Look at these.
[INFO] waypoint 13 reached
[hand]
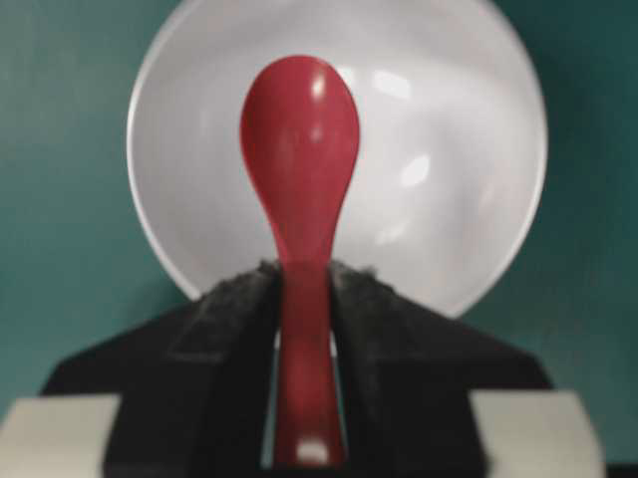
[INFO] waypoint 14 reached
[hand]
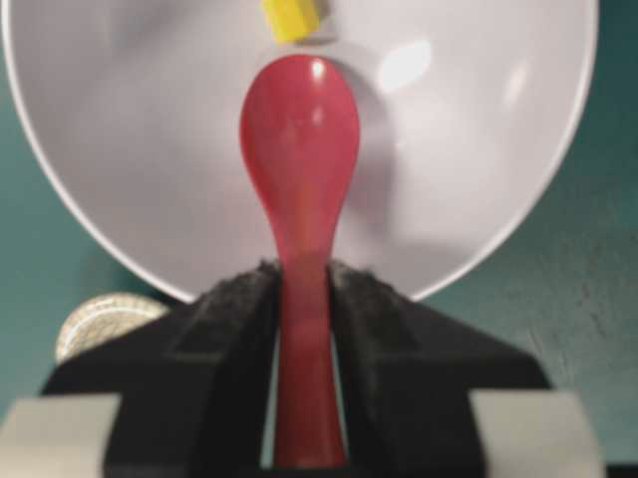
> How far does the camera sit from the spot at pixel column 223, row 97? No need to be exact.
22 cm
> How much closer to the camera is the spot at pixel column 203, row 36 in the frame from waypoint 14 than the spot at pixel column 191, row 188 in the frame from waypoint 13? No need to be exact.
5 cm
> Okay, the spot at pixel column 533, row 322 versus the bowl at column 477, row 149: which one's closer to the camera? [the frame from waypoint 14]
the bowl at column 477, row 149
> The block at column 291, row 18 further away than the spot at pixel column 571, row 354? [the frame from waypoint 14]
nope
